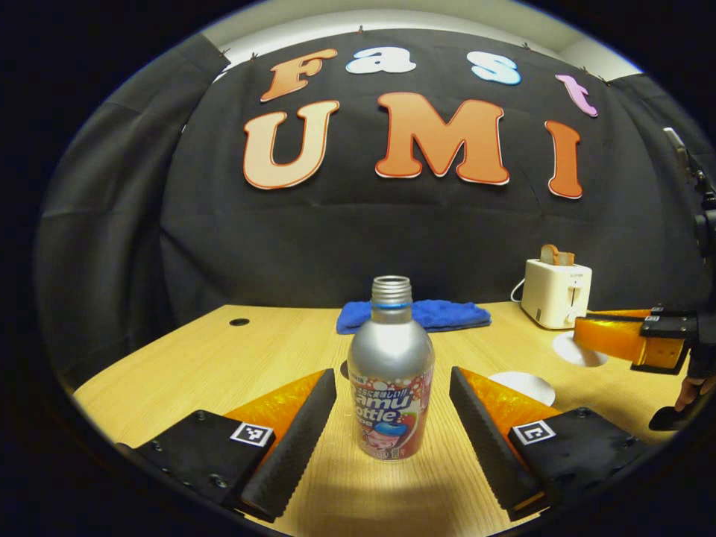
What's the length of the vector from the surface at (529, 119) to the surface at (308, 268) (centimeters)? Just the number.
82.3

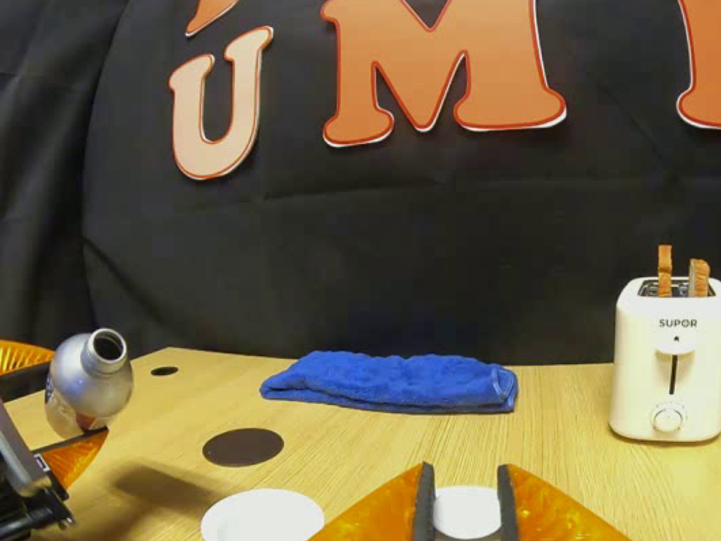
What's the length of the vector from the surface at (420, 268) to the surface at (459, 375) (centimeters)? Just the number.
19.4

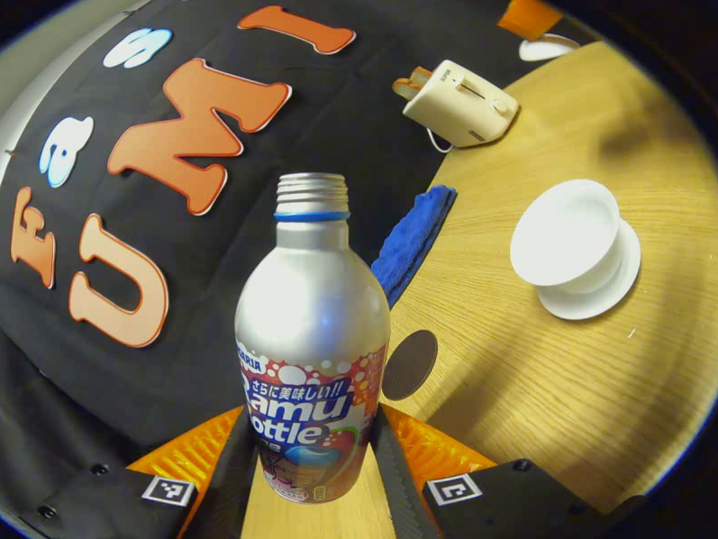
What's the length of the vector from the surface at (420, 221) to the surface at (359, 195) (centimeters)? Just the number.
14.6

